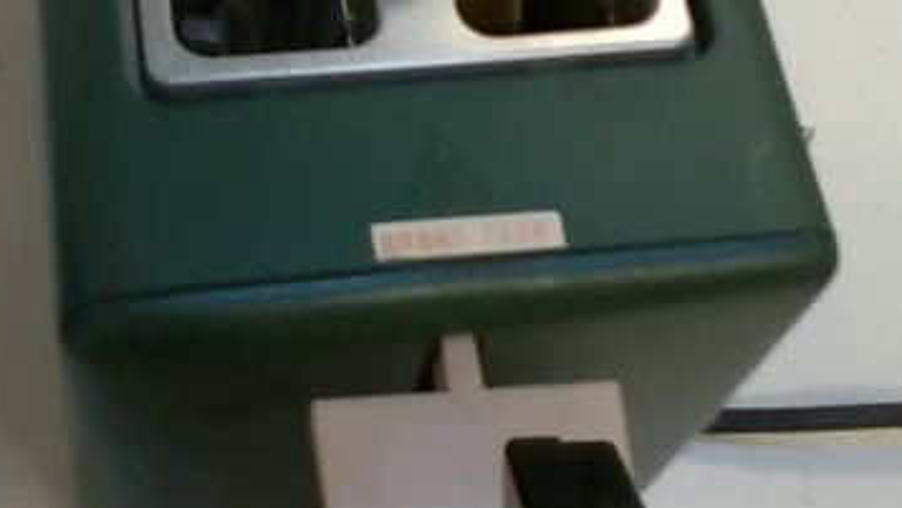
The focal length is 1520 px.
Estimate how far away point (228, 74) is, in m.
0.25
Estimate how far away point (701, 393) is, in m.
0.29
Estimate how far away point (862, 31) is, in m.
0.46
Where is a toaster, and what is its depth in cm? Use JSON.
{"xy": [317, 175], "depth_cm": 24.7}
